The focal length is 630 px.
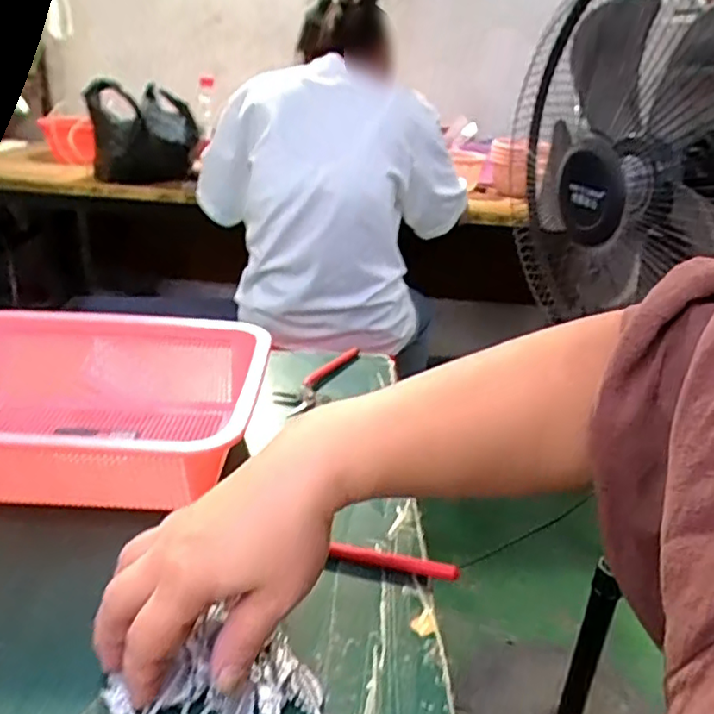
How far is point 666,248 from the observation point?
53.0 centimetres

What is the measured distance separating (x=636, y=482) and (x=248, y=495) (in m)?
0.18

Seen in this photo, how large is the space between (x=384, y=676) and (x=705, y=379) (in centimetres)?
21.6

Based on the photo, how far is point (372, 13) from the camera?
0.96 m

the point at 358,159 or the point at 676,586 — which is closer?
the point at 676,586

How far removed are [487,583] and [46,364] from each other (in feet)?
3.52

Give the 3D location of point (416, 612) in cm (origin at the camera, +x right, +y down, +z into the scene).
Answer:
(3.5, 14.9, 36.6)

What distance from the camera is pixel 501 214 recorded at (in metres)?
1.38

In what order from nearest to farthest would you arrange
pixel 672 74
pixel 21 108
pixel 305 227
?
pixel 672 74, pixel 305 227, pixel 21 108

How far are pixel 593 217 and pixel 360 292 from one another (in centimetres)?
57.4

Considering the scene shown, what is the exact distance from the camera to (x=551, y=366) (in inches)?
12.64

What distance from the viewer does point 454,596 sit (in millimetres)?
1314

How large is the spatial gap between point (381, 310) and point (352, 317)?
0.185 feet

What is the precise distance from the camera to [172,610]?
0.879ft

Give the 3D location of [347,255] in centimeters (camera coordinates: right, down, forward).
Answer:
(-1.8, -18.5, 114.3)

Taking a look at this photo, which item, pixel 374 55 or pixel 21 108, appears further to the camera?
pixel 21 108

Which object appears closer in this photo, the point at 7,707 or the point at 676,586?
the point at 676,586

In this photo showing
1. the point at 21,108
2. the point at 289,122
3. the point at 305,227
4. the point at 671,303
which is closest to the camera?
the point at 671,303

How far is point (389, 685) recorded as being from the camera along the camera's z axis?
322mm

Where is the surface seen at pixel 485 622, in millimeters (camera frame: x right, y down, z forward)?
(263, 544, 1282)

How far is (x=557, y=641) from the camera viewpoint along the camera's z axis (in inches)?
49.68

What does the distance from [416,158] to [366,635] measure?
0.88 metres

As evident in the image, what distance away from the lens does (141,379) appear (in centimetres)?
53.7
